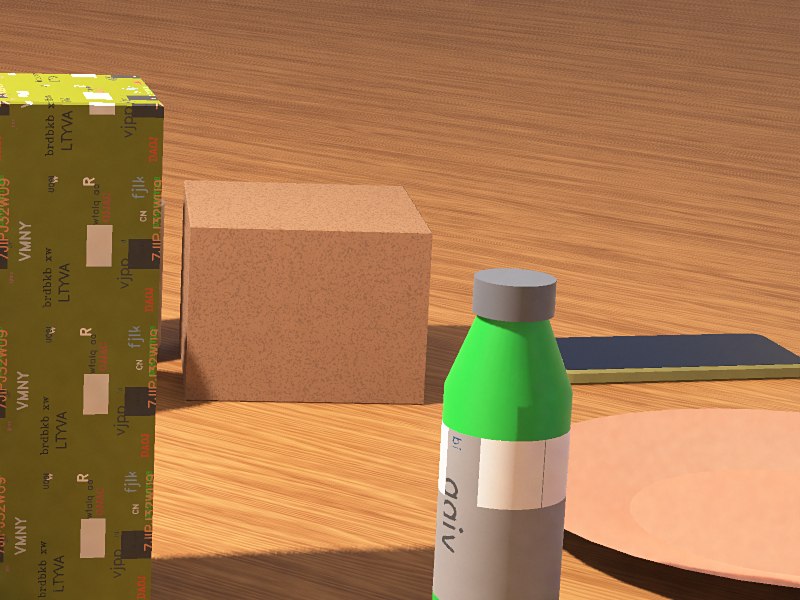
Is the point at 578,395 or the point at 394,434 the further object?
the point at 578,395

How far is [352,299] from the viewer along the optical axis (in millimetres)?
1184

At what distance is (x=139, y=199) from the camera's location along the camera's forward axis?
0.846 meters

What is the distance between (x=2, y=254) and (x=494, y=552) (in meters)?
0.205

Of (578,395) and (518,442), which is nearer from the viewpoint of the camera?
(518,442)

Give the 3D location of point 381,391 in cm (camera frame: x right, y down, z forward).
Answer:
(-0.9, 4.6, 119.6)

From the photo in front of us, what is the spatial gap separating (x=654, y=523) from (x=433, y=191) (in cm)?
78.0

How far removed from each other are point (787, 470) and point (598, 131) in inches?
40.02

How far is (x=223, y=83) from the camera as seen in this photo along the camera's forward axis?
2272 millimetres

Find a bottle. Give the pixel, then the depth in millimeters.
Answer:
(504, 447), 858 millimeters

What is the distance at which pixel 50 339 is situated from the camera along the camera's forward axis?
85.1 cm

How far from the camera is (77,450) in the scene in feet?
2.829

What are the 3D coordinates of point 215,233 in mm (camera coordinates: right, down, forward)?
(-90, -32, 1168)

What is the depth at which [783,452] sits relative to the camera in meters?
1.120

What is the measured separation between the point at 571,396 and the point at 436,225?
0.785 metres

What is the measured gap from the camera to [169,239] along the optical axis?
1562mm

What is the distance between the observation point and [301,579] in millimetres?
943
